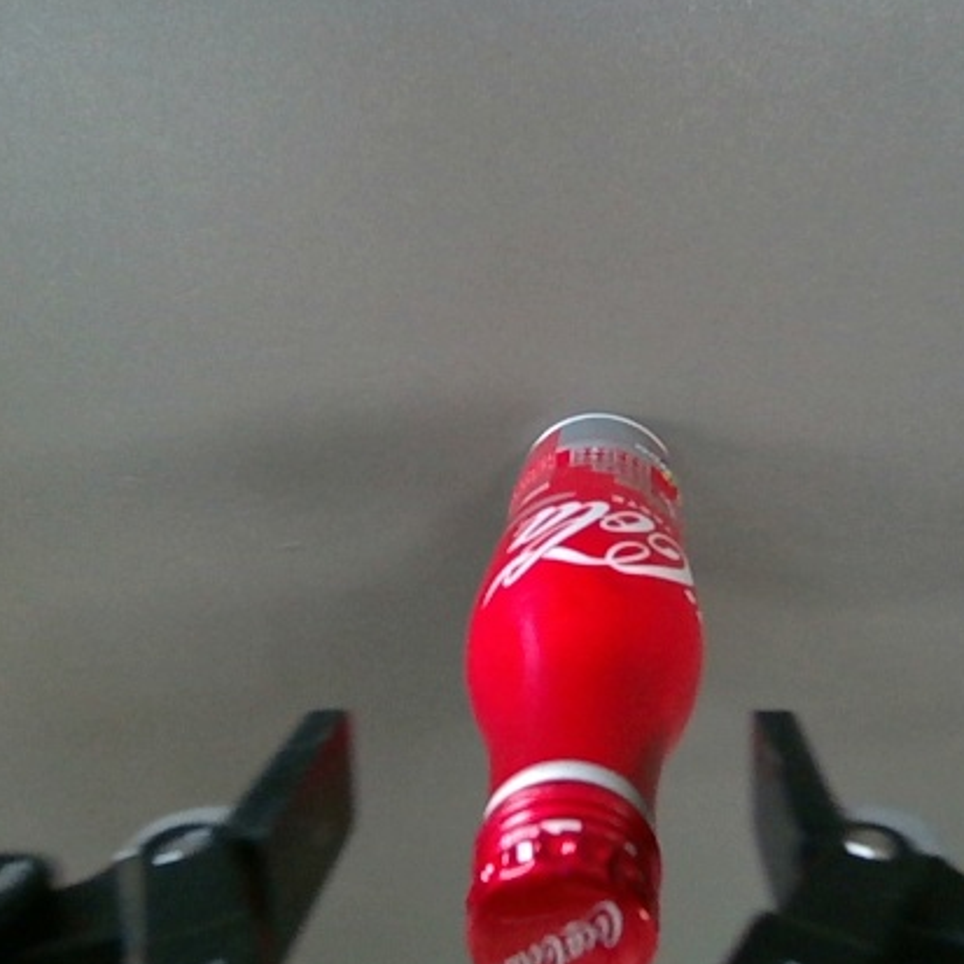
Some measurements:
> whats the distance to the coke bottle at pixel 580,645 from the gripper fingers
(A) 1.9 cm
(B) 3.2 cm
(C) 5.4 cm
A
